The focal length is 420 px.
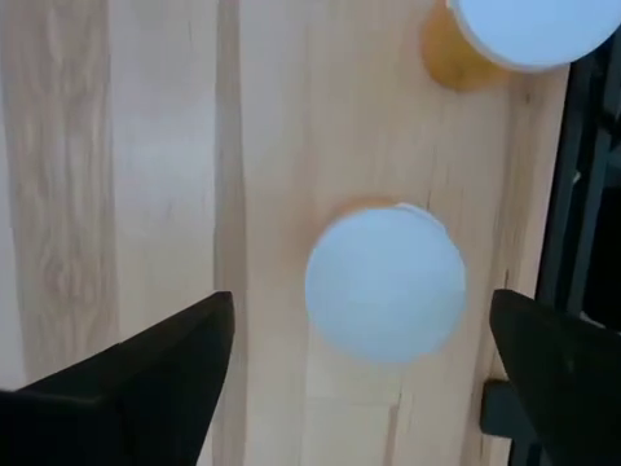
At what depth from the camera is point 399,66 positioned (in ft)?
0.535

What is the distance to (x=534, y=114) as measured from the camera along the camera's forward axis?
0.163m

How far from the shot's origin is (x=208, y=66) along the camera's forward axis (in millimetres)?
168

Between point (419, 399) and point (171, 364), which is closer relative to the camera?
point (171, 364)

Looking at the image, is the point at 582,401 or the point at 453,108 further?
the point at 453,108

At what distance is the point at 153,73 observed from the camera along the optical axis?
170 mm

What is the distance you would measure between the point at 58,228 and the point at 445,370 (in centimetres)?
18.2

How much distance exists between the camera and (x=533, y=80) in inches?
6.33

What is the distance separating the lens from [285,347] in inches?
7.44

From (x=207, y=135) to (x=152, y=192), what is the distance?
0.034 meters

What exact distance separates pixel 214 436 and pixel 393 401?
8.7 centimetres

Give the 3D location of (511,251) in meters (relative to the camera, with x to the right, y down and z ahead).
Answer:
(0.086, 0.008, 0.174)

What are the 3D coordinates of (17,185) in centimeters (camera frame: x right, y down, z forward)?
(-12.4, -2.0, 18.3)

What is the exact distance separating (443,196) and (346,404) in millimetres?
105

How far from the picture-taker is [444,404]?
18.9cm

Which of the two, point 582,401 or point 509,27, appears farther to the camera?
point 509,27

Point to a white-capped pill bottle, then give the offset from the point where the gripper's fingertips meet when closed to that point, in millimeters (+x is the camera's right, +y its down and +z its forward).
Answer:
[384,281], offset (5, -8, 3)

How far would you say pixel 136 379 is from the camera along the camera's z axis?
65 millimetres
